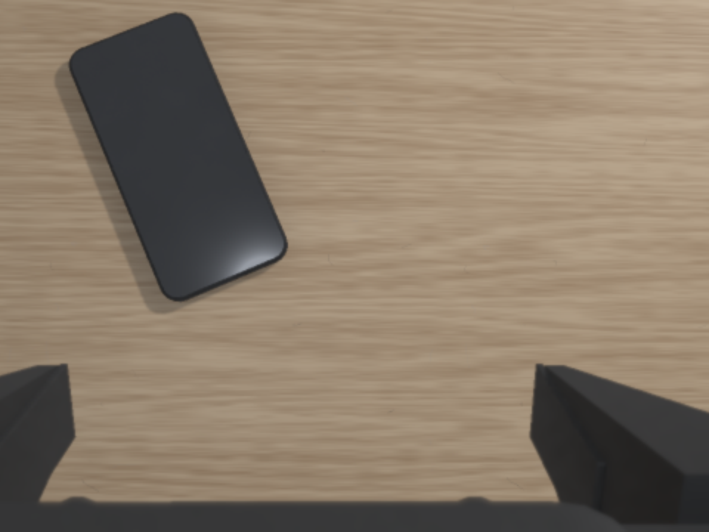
Guess how far the phone seen at (177, 157) is from the lens. Use cm. Answer in a sentence.
The camera is 39.2 cm from the phone seen at (177, 157).

How far away from the viewer does the spot at pixel (421, 491) sit? Use cm. Tell me briefly.
Roughly 39.0 cm from the viewpoint.

camera to the spot at pixel (675, 277) distance pls
Use cm. Tell me briefly.
41.1 cm from the camera.

Tell me the distance from the camera to the spot at pixel (440, 386). Use cm. Tell me briefly.
About 39.6 cm.

